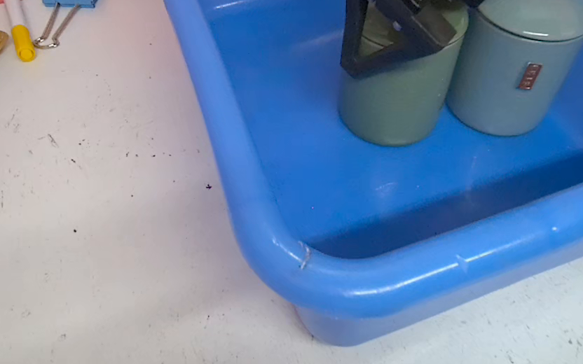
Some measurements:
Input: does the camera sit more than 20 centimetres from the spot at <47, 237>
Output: Yes.
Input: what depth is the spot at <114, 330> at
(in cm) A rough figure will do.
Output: About 27 centimetres.
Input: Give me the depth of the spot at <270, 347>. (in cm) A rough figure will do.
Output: About 26 centimetres.
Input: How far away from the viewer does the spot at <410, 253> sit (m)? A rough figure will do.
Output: About 0.16 metres.
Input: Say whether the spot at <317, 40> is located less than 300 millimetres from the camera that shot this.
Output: No.
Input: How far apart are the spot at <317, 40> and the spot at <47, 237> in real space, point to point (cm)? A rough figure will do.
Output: About 27 centimetres.
